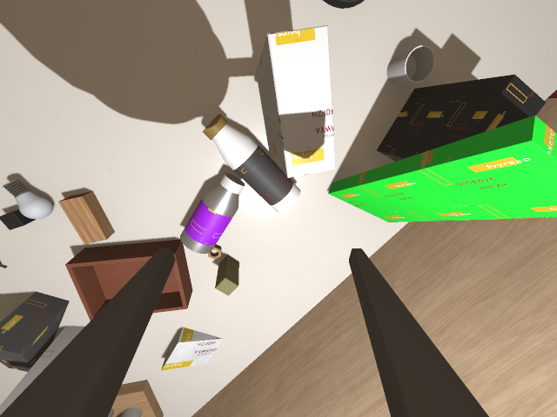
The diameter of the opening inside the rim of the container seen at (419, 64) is 1.4 inches.
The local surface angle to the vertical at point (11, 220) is 89°.
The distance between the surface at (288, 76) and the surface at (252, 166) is 5.2 inches.
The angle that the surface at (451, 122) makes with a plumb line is 0°.
